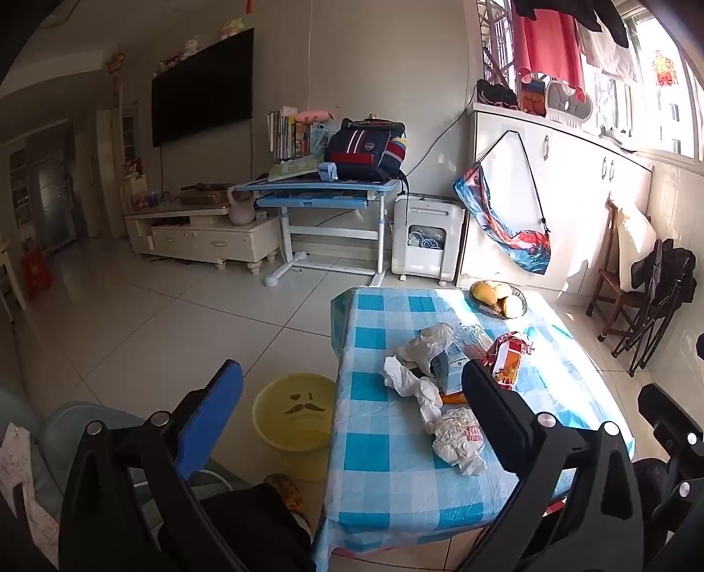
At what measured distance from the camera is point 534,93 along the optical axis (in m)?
1.055

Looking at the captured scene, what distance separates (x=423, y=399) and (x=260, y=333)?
0.967 meters

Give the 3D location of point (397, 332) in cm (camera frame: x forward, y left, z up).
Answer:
(50.5, -8.8, -9.0)

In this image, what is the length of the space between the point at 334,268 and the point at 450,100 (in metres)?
1.233

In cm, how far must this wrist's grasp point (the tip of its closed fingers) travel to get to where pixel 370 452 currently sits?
24.1

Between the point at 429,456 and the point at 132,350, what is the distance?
1377mm

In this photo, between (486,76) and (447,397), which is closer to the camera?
(447,397)

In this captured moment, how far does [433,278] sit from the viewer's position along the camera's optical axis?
1497mm

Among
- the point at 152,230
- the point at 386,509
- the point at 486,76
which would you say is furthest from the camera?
the point at 152,230

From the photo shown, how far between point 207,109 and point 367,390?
2.112 metres

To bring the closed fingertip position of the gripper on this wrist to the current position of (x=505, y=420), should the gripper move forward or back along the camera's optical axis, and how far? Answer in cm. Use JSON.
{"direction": "back", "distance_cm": 6.0}

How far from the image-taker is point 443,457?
0.861 ft

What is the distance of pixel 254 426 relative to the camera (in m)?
0.495

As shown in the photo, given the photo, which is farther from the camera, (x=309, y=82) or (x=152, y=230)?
(x=152, y=230)

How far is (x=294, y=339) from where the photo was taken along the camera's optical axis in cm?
112.4

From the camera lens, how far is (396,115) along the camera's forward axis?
129.9cm

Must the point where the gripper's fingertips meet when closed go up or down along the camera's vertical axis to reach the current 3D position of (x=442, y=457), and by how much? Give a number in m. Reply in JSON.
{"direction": "down", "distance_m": 0.171}

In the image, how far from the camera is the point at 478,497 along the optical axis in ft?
0.719

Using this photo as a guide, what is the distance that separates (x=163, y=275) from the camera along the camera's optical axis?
1672 mm

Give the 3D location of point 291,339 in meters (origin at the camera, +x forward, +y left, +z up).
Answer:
(1.130, 0.251, -0.229)

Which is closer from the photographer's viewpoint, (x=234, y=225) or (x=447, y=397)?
(x=447, y=397)

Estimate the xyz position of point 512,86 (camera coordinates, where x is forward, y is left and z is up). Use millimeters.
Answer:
(1093, -994, 1221)

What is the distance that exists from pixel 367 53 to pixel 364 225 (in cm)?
109.2

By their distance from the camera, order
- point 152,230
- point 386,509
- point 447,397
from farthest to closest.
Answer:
point 152,230
point 447,397
point 386,509

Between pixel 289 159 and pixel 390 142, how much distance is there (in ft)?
2.168

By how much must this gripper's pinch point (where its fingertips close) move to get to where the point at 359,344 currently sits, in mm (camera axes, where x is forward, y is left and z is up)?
(344, -16, -70)

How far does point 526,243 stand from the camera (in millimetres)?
1142
